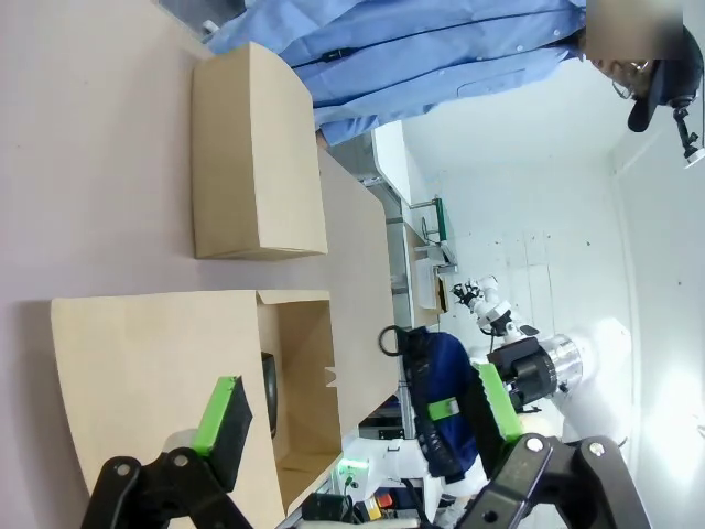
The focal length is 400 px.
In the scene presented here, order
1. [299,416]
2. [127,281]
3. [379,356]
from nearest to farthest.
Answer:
[127,281] < [299,416] < [379,356]

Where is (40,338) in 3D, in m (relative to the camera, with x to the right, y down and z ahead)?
(-0.228, 0.050, 0.226)

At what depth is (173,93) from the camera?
38.9 centimetres

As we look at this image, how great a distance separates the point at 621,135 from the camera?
8.629ft

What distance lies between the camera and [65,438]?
229mm

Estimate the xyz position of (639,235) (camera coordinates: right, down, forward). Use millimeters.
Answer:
(2389, -292, 2720)

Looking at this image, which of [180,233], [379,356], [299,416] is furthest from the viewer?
[379,356]

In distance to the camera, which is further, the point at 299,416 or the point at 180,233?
the point at 299,416

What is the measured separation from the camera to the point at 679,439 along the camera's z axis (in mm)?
2074

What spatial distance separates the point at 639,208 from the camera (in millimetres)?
2690

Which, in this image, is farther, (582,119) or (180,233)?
(582,119)

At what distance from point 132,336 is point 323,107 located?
0.648 m

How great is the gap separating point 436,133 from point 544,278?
1.509 meters

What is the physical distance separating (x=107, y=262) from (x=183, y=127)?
0.189 meters

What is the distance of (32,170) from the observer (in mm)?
227

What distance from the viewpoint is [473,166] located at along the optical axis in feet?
10.769

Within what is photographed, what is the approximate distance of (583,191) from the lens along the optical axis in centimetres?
305.2

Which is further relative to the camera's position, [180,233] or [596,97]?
[596,97]

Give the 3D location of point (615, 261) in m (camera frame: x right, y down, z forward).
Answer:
(2.276, -0.075, 2.946)

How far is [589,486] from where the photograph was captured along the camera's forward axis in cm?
7.6

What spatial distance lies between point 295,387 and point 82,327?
0.380m

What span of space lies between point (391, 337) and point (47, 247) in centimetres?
99.6

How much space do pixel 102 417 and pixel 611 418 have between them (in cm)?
65.0
